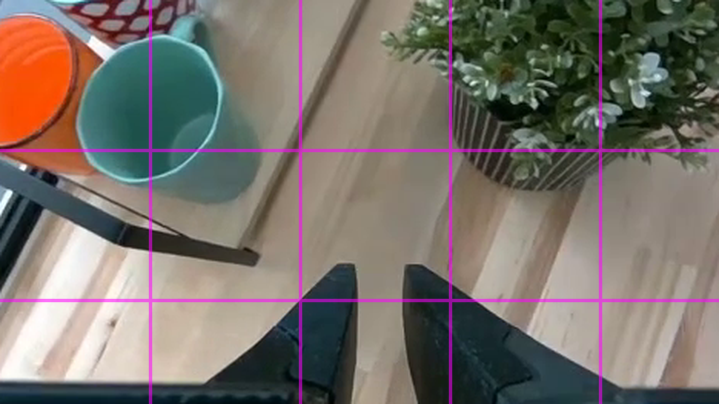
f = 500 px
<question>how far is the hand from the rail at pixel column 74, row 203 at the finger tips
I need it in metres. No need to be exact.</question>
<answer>0.18 m</answer>
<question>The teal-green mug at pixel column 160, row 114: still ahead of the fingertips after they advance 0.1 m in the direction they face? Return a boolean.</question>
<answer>True</answer>
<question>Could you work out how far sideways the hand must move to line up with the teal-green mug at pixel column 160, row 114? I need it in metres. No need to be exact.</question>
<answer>Left: 0.13 m</answer>
